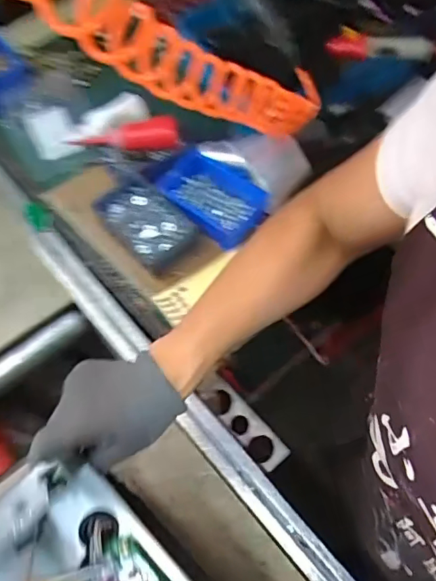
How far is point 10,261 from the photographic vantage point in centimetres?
80.4

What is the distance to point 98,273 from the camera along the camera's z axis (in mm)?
763

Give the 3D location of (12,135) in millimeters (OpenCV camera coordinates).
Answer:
(-345, -259, 870)

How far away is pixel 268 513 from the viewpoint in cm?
60.2

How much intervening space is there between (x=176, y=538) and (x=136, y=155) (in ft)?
1.81

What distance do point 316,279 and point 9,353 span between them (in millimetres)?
493

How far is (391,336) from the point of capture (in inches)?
11.48

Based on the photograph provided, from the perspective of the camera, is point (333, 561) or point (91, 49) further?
point (333, 561)

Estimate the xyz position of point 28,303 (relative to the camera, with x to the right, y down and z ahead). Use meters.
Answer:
(-0.283, 0.021, 0.754)

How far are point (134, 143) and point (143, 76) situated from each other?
0.30 metres

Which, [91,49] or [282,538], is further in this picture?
[282,538]

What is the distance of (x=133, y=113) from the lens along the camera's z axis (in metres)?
0.84

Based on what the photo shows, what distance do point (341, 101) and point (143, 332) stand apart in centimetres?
53.5

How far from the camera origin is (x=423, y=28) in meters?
0.85

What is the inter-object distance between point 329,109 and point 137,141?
34.5 cm

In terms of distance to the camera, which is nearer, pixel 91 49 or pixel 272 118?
pixel 91 49

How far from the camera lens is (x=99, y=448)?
0.38 m

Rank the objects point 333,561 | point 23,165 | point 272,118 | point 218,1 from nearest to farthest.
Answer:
point 333,561, point 272,118, point 23,165, point 218,1

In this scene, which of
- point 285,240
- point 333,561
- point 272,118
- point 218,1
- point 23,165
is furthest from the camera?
point 218,1

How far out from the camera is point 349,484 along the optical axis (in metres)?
1.09

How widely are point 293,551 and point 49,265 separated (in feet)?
1.78

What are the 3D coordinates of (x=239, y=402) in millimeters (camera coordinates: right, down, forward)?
(32, 165, 719)

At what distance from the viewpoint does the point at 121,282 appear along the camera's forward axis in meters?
0.74
